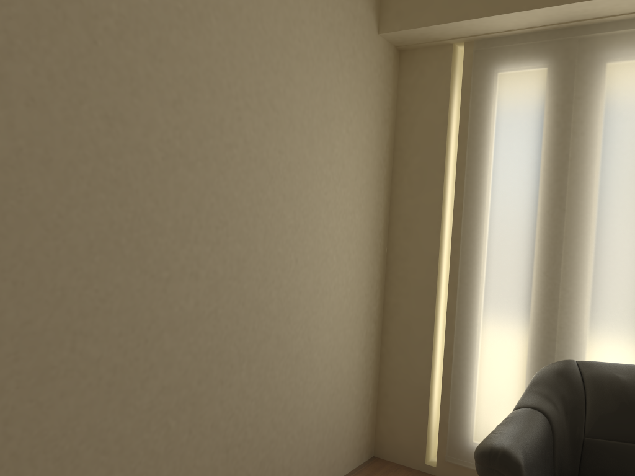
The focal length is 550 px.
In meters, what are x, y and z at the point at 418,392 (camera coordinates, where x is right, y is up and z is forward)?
(0.62, -0.95, 3.37)

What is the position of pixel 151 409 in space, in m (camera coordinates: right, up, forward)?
(-0.60, -0.62, 2.00)

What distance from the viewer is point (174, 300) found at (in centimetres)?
205

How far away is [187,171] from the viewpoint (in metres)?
2.07

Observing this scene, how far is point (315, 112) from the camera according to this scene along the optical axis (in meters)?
2.75

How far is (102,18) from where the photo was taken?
1.73 metres

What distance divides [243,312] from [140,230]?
0.66 metres

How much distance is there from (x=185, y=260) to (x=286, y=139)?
2.65 feet

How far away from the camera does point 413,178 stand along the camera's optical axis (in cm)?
342

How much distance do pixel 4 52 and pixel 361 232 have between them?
2099 millimetres

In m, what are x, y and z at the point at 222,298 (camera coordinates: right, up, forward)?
(-0.39, -0.25, 2.27)

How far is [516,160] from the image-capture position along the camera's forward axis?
3058mm

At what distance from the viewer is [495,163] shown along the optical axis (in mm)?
3125

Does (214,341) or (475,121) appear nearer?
(214,341)

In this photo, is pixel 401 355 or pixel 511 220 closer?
pixel 511 220

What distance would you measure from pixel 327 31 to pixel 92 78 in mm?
1421

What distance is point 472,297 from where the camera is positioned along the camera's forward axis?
318 centimetres

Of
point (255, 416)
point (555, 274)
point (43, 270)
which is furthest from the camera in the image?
point (555, 274)

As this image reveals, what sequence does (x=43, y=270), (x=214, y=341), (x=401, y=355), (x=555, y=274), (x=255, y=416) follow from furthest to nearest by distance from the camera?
(x=401, y=355), (x=555, y=274), (x=255, y=416), (x=214, y=341), (x=43, y=270)

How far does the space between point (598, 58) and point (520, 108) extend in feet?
1.44

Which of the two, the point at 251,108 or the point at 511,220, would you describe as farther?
the point at 511,220

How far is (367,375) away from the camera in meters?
3.39

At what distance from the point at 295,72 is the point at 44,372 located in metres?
1.67
